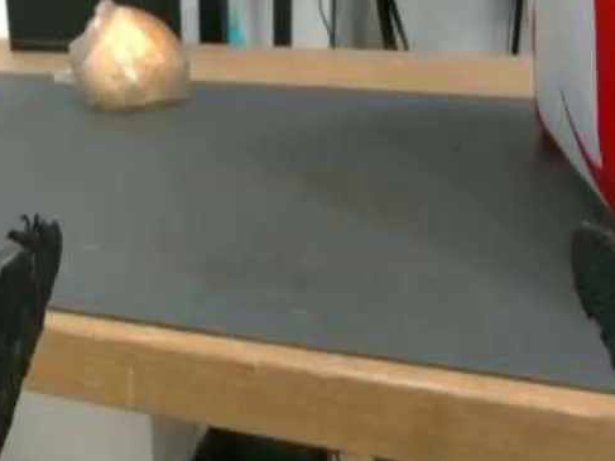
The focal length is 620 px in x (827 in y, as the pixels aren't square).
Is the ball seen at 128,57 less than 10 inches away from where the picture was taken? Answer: no
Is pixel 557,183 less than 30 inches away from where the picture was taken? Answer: yes
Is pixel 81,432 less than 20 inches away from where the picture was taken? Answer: no
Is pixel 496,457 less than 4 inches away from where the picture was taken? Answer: no
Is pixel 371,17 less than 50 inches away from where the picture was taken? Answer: no
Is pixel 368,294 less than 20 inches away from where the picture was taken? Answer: yes
